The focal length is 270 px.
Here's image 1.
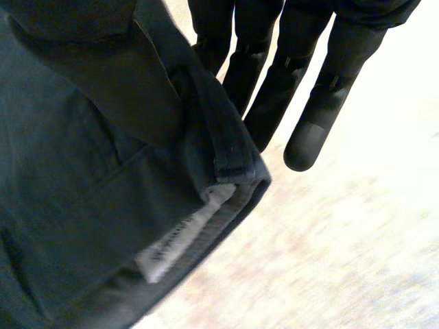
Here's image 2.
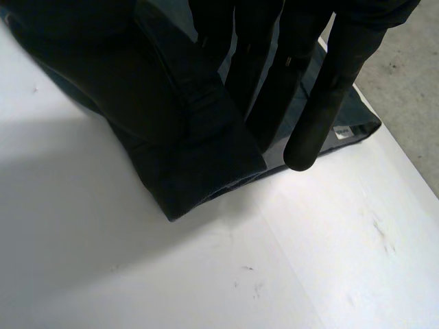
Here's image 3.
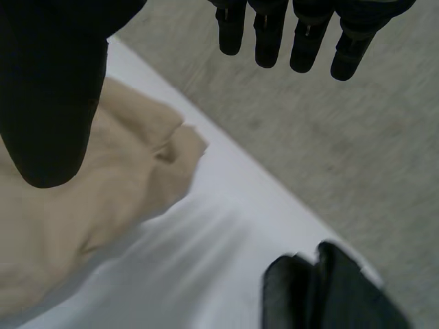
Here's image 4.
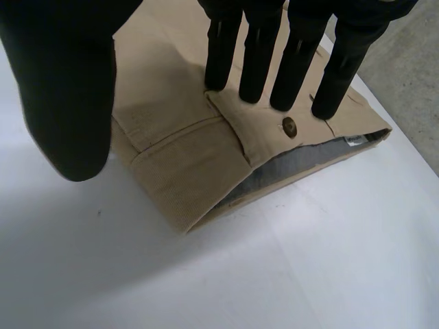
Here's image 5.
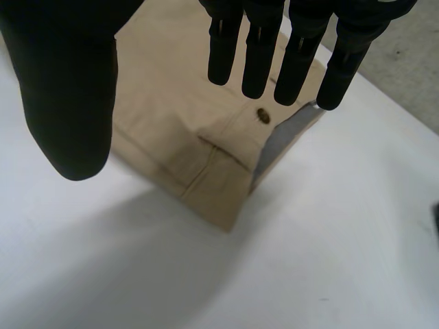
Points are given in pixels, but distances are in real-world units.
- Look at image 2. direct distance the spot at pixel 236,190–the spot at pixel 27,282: 114 millimetres
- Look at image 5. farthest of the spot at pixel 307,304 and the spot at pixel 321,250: The spot at pixel 321,250
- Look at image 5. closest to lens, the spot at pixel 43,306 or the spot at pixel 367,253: The spot at pixel 43,306
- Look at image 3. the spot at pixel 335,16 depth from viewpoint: 549 millimetres
